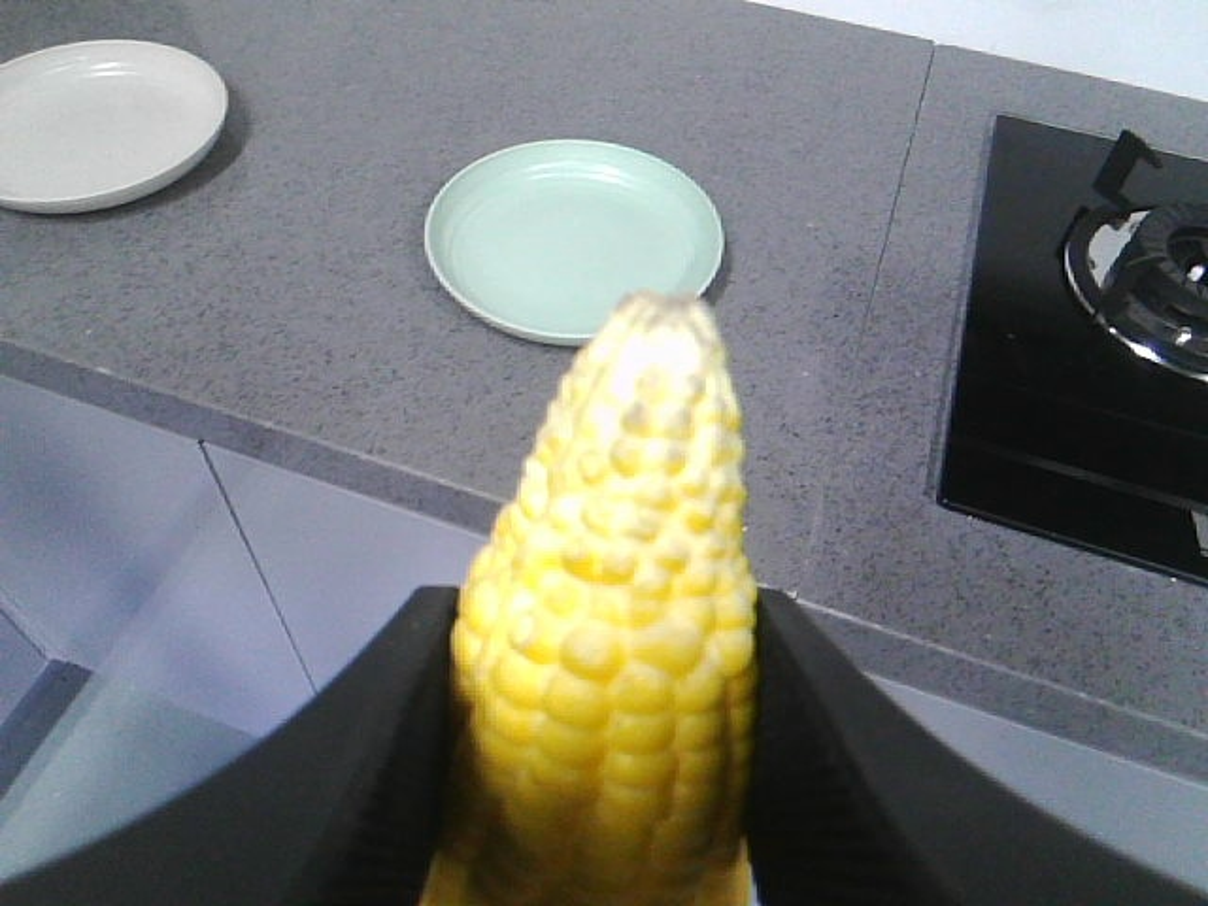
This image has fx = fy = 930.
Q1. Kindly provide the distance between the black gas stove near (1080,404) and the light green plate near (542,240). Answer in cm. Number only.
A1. 36.3

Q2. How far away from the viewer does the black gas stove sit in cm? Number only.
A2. 57.9

